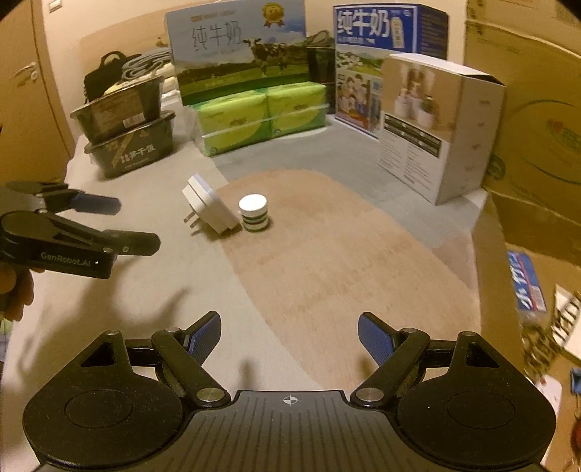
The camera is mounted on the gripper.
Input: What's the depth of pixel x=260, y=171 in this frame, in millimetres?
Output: 405 millimetres.
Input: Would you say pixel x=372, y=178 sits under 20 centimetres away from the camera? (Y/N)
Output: N.
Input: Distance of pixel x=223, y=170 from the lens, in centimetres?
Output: 41.6 centimetres.
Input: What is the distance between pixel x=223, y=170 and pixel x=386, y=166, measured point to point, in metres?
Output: 0.258 metres.
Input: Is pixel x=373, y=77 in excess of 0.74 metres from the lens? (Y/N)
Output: N.
